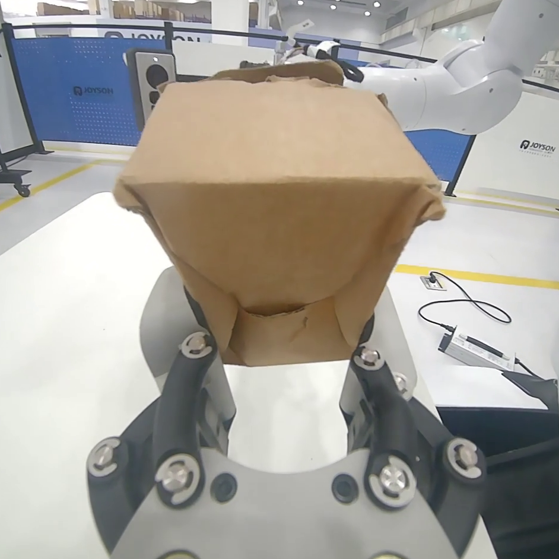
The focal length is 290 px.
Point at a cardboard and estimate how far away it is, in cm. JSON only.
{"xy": [285, 197], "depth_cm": 5.9}
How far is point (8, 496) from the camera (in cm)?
18.3
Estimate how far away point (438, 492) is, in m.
0.06
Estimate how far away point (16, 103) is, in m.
2.48
